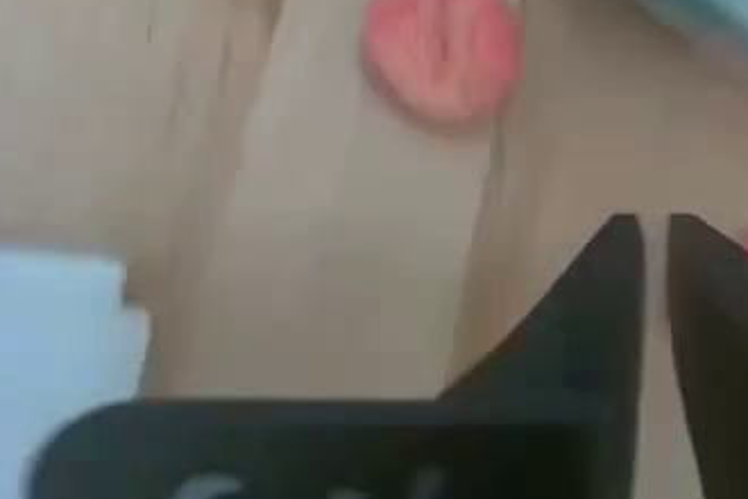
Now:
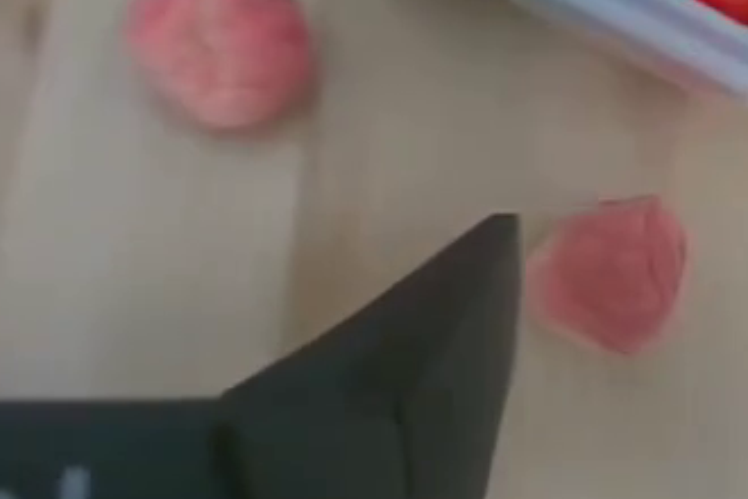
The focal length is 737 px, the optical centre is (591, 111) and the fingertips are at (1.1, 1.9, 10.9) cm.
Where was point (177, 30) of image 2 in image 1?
[420, 24]
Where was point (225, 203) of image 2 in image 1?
[426, 183]
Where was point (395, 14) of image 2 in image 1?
[581, 40]
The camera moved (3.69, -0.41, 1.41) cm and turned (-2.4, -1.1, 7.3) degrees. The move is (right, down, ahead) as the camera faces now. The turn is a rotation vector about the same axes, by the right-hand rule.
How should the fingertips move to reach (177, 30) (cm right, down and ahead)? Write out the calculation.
In image 1: (420, 24)
Lens distortion: small
Corrected for the turn = (420, 24) rotated by (2.4, 1.1, -7.3) degrees = (422, 15)
Shift in x = 422 - 177 = 245 px
Pixels from centre = 422 - 591 = -169 px
Depth = (focal length * move right - pixels from centre * move ahead) / shift = (737 * 3.69 - (-169) * 1.41) / 245 = (2719.53 - (-238.29)) / 245 = 2957.82 / 245 = 12.1 cm
Right of the camera = (x - centre x) * depth / focal length = (177 - 591) * 12.1 / 737 = -6.8 cm
Down from the camera = (y - centre y) * depth / focal length = (30 - 111) * 12.1 / 737 = -1.3 cm
From the fingertips = (right, down, depth) - fingertips = (-6.8, -1.3, 12.1) - (1.1, 1.9, 10.9) = (-7.9, -3.2, 1.2) cm
Would the fingertips close on that exact spot? no
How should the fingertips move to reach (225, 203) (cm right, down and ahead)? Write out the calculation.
In image 1: (426, 183)
Lens distortion: small
Corrected for the turn = (426, 183) rotated by (2.4, 1.1, -7.3) degrees = (450, 171)
Shift in x = 450 - 225 = 225 px
Pixels from centre = 450 - 591 = -141 px
Depth = (focal length * move right - pixels from centre * move ahead) / shift = (737 * 3.69 - (-141) * 1.41) / 225 = (2719.53 - (-198.81)) / 225 = 2918.34 / 225 = 13.0 cm
Right of the camera = (x - centre x) * depth / focal length = (225 - 591) * 13.0 / 737 = -6.5 cm
Down from the camera = (y - centre y) * depth / focal length = (203 - 111) * 13.0 / 737 = 1.6 cm
From the fingertips = (right, down, depth) - fingertips = (-6.5, 1.6, 13.0) - (1.1, 1.9, 10.9) = (-7.6, -0.3, 2.1) cm
Would the fingertips close on that exact spot? no
